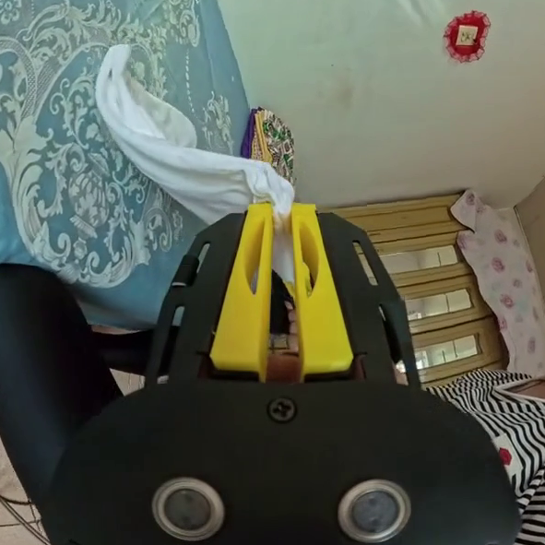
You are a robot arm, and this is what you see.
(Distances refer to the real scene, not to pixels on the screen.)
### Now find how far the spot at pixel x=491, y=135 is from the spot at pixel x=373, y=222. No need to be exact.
About 104 cm.

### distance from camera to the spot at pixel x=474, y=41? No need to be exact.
About 56 cm.

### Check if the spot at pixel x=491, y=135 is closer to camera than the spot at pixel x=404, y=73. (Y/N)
N.

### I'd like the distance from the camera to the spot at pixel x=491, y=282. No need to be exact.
About 147 cm.

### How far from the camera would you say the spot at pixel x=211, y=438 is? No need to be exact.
About 5 cm.

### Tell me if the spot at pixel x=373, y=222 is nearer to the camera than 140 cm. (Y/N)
N.

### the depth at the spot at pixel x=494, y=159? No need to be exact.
About 128 cm.

